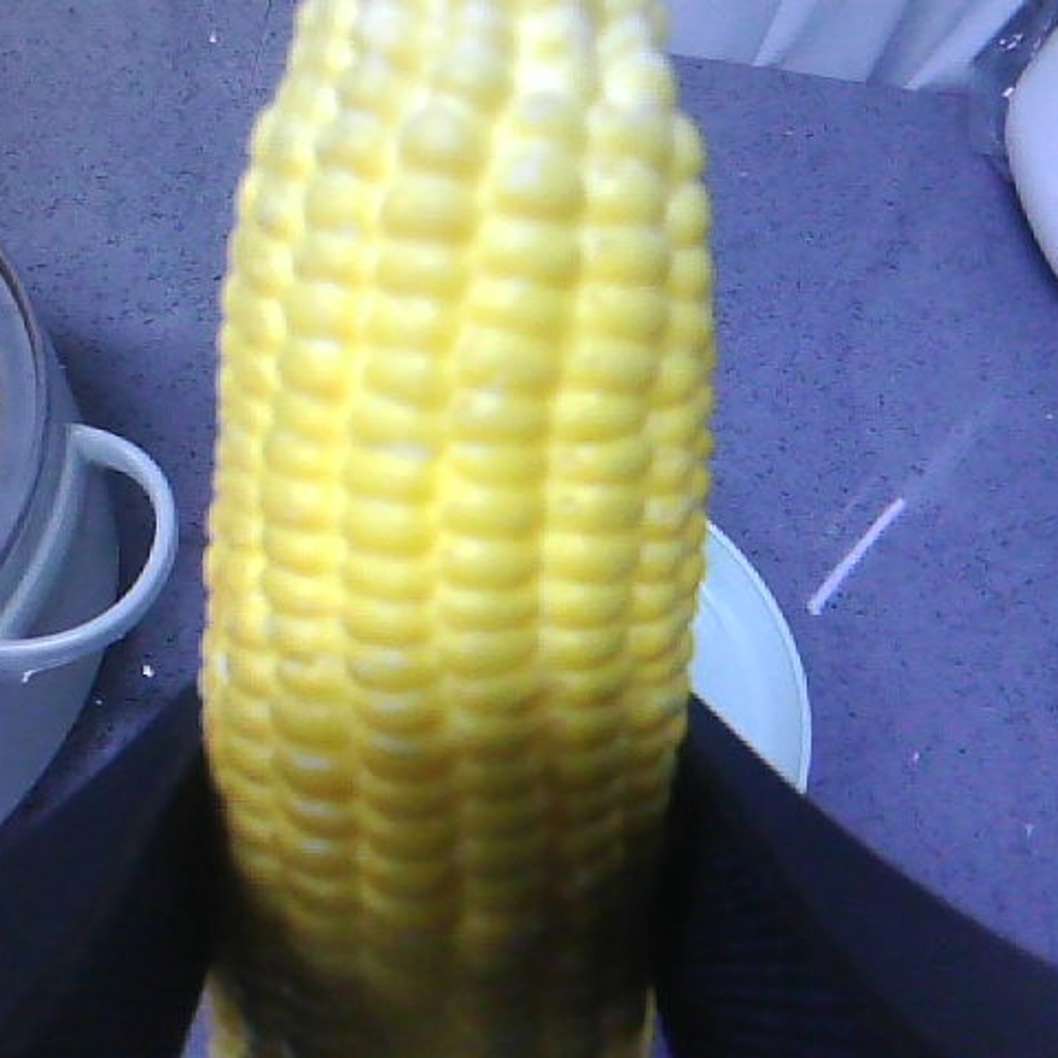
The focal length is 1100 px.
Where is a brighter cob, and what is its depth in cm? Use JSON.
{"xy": [455, 523], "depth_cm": 8.3}
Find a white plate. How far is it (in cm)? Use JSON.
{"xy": [748, 673], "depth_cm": 41.6}
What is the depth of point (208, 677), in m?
0.099
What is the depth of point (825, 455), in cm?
49.9
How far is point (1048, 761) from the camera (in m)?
0.434
